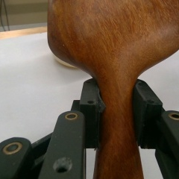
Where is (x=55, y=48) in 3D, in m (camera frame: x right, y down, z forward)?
(-0.018, -0.022, 0.089)

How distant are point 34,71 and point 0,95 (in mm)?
72

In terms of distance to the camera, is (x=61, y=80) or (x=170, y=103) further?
(x=61, y=80)

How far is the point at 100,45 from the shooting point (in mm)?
80

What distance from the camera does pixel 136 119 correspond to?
3.04 inches

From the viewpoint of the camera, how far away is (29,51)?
1.114 ft

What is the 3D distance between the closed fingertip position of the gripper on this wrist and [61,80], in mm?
174

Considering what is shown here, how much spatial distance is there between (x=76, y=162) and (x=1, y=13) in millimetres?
1585

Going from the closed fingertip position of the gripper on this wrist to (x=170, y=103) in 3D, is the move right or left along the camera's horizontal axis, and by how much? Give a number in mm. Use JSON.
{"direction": "right", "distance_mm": 111}

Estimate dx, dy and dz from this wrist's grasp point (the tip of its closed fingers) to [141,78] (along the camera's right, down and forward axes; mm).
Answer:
(82, -23, 183)

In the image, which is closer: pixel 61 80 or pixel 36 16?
pixel 61 80

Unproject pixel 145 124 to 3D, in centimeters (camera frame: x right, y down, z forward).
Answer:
(2.5, 1.5, 7.0)

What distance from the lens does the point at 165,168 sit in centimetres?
6.1

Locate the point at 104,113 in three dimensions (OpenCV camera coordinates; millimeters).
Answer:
(8, 12, 81)

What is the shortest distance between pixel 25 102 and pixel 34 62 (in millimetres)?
109

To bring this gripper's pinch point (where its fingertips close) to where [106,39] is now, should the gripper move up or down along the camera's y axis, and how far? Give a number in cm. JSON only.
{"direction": "up", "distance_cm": 2.7}

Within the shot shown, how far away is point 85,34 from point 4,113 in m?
0.178

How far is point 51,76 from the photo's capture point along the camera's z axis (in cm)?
27.9

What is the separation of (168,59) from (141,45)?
32.4 centimetres

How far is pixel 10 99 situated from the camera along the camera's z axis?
230 millimetres

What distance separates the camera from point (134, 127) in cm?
7.9

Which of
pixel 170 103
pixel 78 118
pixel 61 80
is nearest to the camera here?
pixel 78 118

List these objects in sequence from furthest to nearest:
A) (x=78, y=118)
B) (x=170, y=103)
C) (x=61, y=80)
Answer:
(x=61, y=80) → (x=170, y=103) → (x=78, y=118)

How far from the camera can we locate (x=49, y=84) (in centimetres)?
26.1

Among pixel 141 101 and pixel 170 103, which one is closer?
pixel 141 101

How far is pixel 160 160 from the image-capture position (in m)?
0.067
